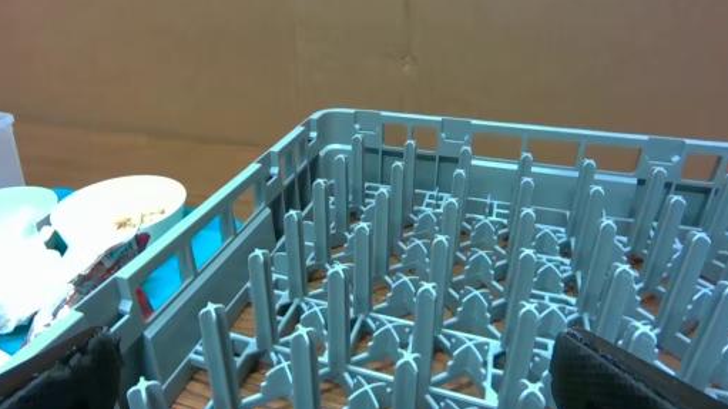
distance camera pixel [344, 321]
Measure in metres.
0.283
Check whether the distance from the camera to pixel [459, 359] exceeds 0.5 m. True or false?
false
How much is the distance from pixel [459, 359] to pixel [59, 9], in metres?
0.792
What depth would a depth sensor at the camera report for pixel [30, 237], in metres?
0.381
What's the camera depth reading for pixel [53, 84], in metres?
0.767
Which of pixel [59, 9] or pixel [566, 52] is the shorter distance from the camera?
pixel [566, 52]
